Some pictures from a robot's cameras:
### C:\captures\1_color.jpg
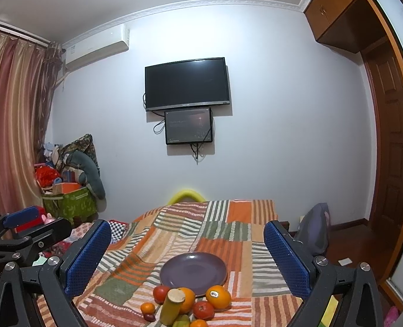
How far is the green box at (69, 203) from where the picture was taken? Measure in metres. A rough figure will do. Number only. 1.3
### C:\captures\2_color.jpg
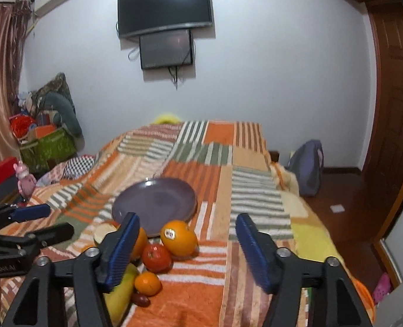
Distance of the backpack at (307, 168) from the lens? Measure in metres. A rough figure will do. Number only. 1.3
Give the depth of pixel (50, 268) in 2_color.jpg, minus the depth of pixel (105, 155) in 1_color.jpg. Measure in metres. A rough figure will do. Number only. -1.6
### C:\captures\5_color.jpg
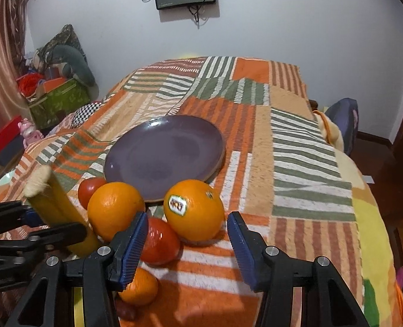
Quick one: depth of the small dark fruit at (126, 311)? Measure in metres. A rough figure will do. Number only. 0.1
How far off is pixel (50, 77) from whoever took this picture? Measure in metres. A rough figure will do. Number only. 1.0
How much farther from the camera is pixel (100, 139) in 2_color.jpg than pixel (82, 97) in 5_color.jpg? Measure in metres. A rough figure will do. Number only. 0.2
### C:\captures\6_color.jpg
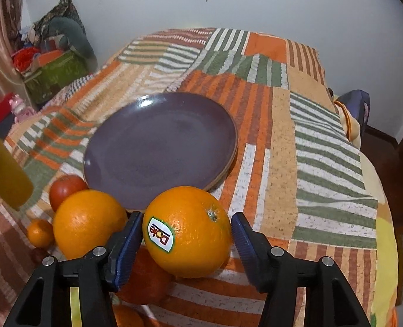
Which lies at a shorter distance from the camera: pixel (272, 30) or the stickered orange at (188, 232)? stickered orange at (188, 232)
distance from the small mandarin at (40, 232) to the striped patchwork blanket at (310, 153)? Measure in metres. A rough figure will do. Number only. 0.3
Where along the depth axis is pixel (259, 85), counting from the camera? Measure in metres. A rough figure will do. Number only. 0.3
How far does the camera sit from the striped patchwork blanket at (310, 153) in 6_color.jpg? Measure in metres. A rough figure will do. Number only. 0.2
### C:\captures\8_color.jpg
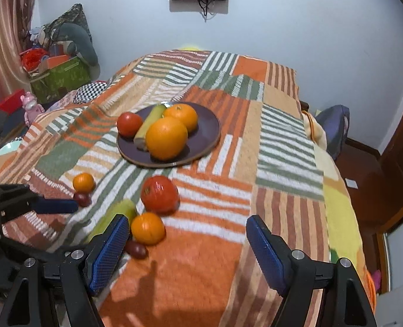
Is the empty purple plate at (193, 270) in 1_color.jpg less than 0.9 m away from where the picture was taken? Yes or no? yes
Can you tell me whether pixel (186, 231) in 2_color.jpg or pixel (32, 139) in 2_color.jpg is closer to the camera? pixel (186, 231) in 2_color.jpg
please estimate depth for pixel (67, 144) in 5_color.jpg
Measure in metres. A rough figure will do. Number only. 0.3
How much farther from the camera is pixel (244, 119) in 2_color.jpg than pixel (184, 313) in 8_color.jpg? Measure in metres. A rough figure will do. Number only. 1.3
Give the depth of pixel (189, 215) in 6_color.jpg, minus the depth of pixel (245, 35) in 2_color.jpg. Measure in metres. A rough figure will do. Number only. -1.0
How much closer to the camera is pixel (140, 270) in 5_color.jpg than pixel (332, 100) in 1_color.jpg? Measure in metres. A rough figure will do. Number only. 1.3
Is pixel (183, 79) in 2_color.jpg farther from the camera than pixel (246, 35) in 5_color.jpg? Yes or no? yes
